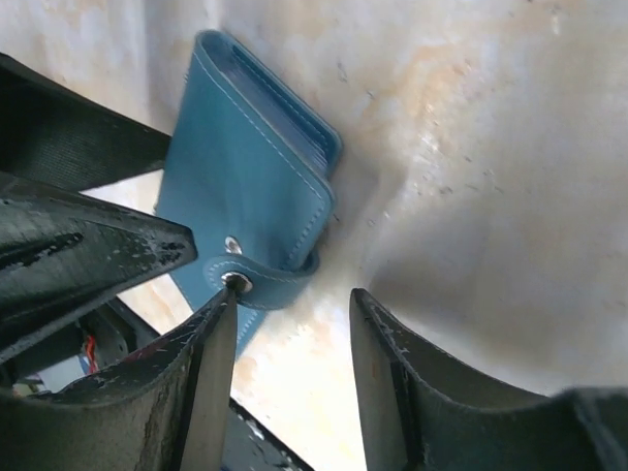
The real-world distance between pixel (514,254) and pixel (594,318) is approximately 1 in.
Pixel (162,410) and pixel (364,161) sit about 4 in from each other.
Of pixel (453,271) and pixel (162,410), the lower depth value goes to pixel (162,410).
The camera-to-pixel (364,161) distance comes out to 5 in.
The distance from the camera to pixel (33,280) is 5 in.
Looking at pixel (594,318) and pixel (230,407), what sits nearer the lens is pixel (594,318).
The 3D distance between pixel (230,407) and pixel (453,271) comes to 7 in.
